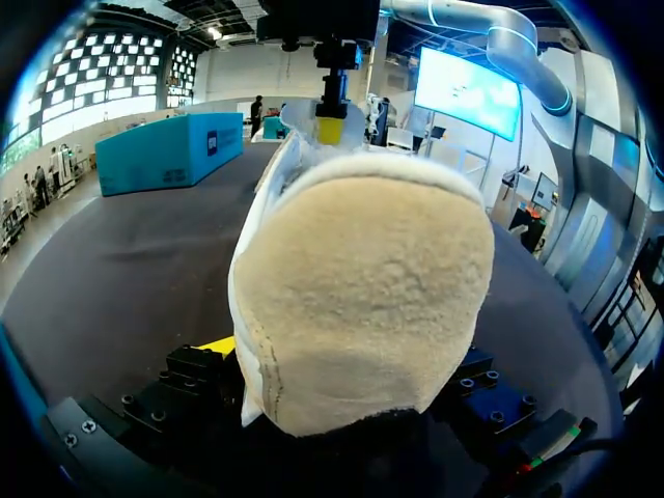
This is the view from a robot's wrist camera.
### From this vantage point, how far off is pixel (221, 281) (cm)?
Approx. 16.3 cm.

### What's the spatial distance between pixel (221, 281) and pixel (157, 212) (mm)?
Approx. 209 mm.

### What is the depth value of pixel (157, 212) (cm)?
Approx. 24.9 cm.

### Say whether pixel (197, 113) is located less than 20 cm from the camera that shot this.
No.

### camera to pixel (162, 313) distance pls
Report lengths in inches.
Approx. 4.9 in.

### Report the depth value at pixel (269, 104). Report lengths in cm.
Approx. 425.3 cm.

